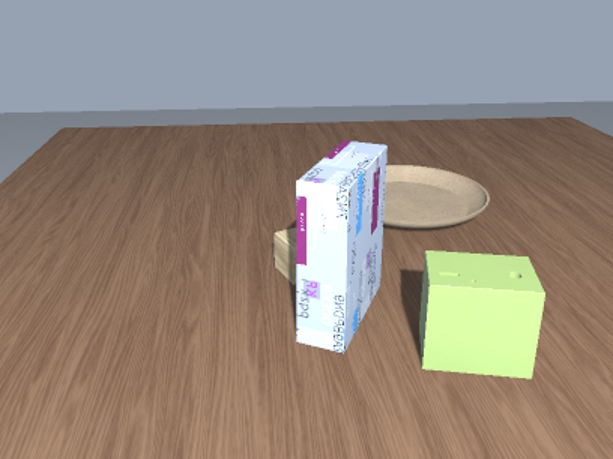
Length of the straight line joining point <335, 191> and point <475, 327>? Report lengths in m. 0.138
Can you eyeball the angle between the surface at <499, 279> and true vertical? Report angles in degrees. 90
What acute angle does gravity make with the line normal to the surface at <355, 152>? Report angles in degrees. 0
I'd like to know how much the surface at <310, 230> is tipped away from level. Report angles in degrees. 90
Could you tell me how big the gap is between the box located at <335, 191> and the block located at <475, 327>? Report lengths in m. 0.046
